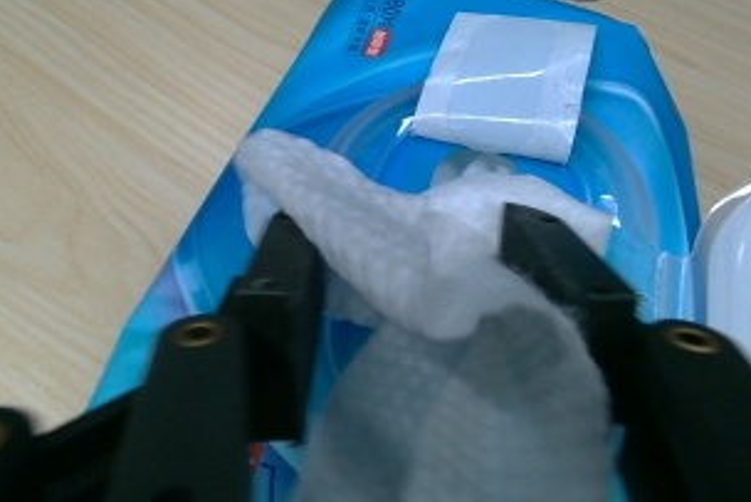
1. I'd like to know the width of the white sticker. (Unit: inches) Leave out the unit.
1.5
2. What depth does the camera see the white sticker at (inches)? Leave out the unit.
5.3
